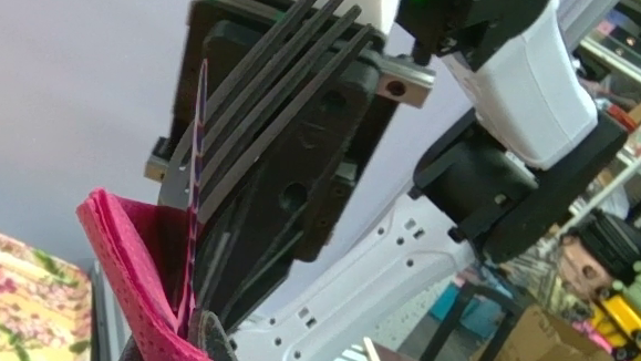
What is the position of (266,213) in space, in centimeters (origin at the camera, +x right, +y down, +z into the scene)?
(-1.8, 1.1, 23.4)

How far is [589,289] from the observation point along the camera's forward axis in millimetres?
4244

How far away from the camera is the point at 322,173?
0.234 meters

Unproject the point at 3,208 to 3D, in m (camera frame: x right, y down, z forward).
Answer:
(-0.350, 0.030, 0.750)

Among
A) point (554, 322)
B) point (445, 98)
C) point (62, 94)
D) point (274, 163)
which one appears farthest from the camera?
point (554, 322)

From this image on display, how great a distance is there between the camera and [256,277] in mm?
254

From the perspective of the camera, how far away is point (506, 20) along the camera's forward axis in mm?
344

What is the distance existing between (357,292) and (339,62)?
373mm

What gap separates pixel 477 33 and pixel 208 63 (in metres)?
0.162

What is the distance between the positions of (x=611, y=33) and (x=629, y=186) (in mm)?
951

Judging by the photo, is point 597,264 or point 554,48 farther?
point 597,264

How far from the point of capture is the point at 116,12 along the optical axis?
69.4 cm

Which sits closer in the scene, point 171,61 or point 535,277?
point 171,61

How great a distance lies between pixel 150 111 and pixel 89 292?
20.9 centimetres

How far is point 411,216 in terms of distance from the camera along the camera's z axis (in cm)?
56.1

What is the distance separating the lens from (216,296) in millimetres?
234

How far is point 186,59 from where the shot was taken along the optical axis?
0.785 ft
